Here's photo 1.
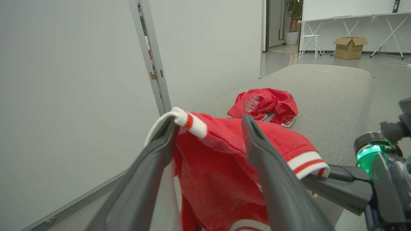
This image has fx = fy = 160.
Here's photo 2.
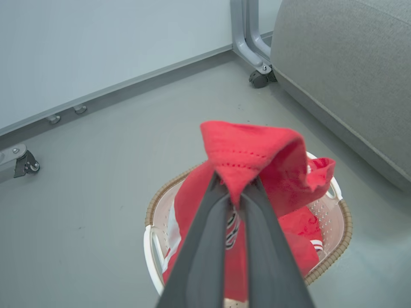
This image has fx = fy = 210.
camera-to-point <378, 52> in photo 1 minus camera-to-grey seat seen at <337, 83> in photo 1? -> About 1.777m.
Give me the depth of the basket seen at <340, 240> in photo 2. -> About 0.291m.
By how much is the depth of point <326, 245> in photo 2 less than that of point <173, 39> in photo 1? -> 0.452m.
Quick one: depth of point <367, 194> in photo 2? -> About 0.459m.
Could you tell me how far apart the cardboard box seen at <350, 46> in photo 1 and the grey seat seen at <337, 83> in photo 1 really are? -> About 2.497m.
